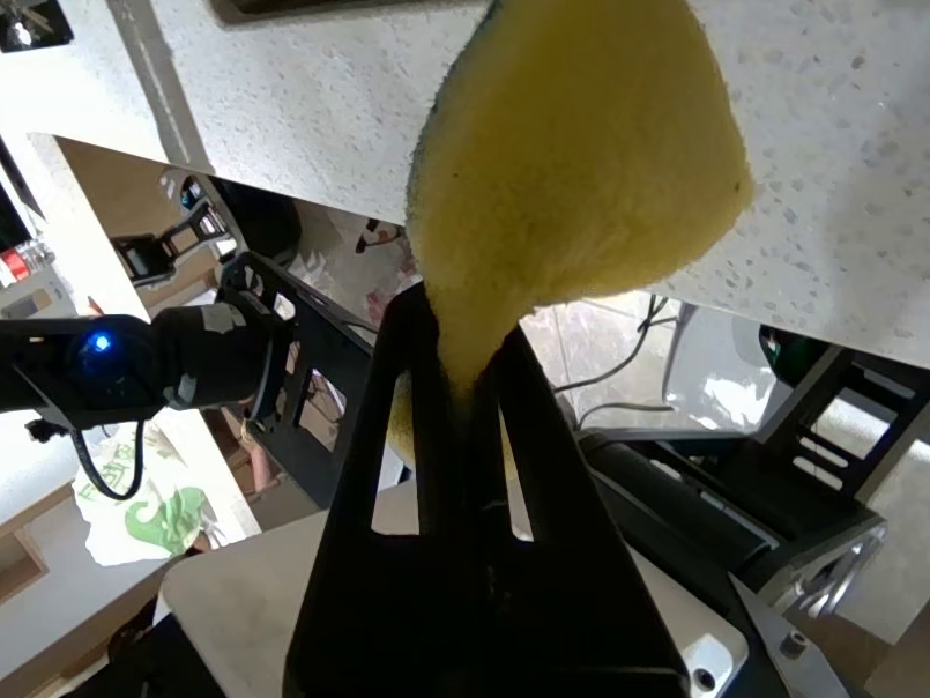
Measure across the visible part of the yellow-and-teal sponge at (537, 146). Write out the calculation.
Real span ≈ 4.5 cm
Edges: (470, 38), (627, 291)
Span in pixels = sqrt((627 - 470)^2 + (291 - 38)^2) = 298 px
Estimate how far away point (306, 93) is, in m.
0.36
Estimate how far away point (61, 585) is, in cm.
389.9
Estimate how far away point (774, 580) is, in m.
0.46
